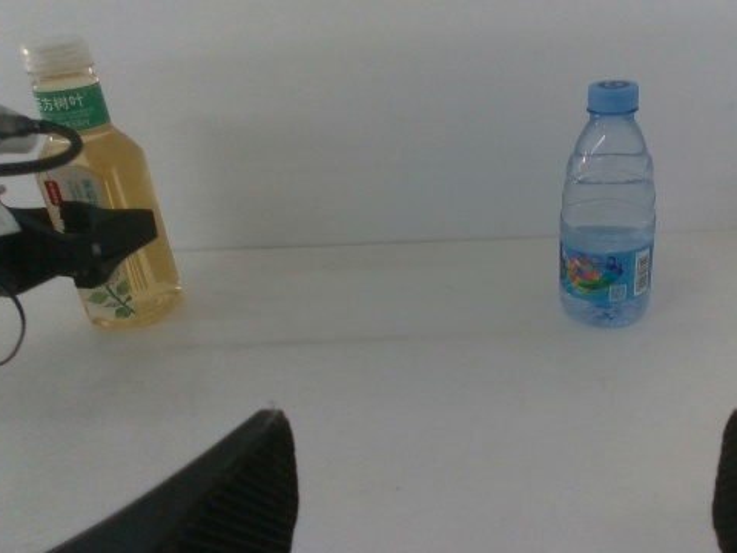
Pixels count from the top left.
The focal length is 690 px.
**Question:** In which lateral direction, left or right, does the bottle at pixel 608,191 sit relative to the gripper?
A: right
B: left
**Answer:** A

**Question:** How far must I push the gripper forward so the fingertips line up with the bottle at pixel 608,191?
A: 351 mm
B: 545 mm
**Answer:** A

